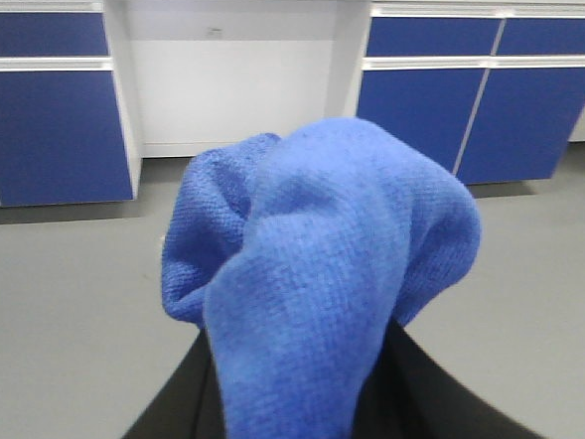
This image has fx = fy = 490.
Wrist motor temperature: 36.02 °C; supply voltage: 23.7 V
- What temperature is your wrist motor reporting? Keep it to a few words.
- 36.02 °C
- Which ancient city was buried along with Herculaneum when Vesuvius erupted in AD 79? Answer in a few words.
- Pompeii
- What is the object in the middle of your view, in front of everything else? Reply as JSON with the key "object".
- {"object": "blue cloth"}
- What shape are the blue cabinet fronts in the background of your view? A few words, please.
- Rectangular, with straight edges
- the depth at the spot at pixel (x=54, y=255)?
- ~58.5 inches
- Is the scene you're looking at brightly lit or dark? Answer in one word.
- Bright
